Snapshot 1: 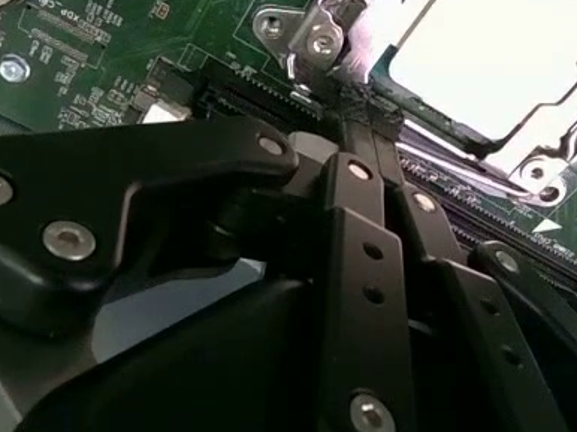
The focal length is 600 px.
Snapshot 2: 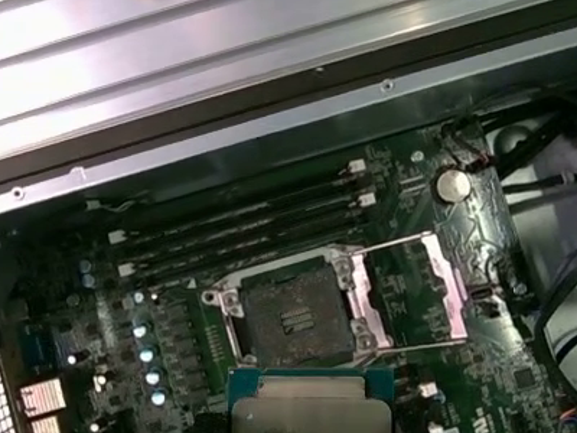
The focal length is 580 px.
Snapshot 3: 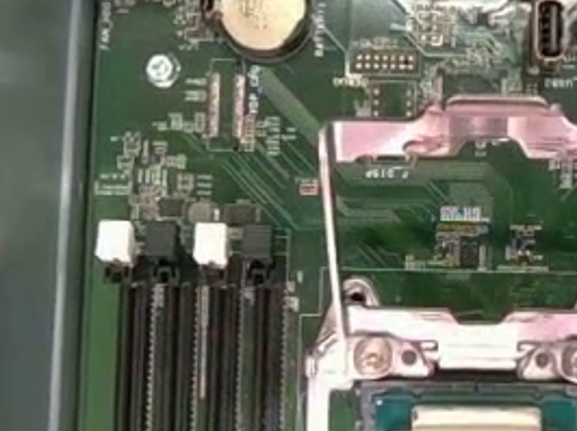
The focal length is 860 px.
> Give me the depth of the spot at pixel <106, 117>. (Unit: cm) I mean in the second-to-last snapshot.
Roughly 37.7 centimetres from the viewpoint.
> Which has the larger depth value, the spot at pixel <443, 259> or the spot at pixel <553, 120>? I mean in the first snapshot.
The spot at pixel <553, 120> is farther.
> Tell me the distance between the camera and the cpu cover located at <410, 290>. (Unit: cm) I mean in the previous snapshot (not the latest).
I'd say 34.8 centimetres.
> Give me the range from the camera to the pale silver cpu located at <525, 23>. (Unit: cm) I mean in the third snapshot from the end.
About 13.4 centimetres from the camera.
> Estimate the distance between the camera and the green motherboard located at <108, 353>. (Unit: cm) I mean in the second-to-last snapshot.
Roughly 34.5 centimetres.
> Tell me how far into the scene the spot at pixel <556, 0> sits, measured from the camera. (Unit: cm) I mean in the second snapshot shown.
About 20.6 centimetres.
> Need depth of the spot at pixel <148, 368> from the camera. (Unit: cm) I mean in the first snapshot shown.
Its depth is about 6.9 centimetres.
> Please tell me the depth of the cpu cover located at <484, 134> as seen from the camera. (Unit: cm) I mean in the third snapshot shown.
The depth is 19.2 centimetres.
